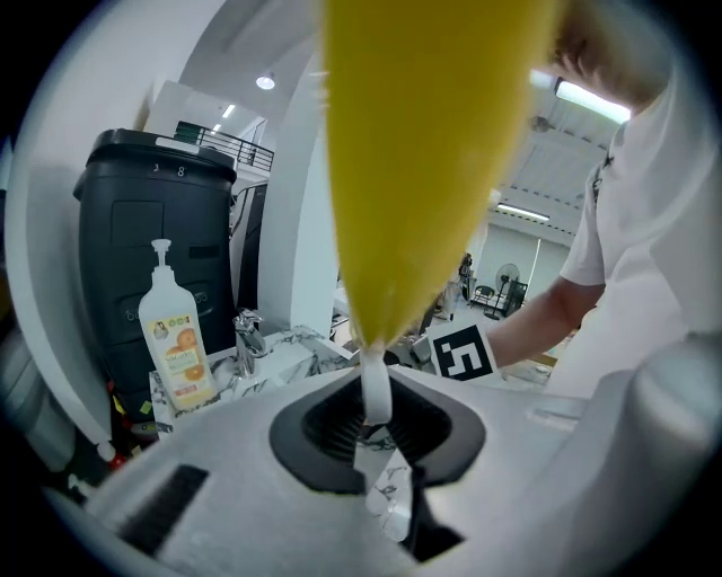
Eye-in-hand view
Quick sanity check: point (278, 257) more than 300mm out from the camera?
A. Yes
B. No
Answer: A
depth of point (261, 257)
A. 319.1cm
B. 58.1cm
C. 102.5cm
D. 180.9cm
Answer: B
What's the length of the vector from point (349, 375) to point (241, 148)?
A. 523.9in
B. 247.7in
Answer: B
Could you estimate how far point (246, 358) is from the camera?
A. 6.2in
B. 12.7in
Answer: B
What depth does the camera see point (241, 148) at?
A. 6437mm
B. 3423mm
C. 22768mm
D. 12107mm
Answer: B
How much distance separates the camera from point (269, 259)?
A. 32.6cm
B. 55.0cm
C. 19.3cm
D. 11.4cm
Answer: B
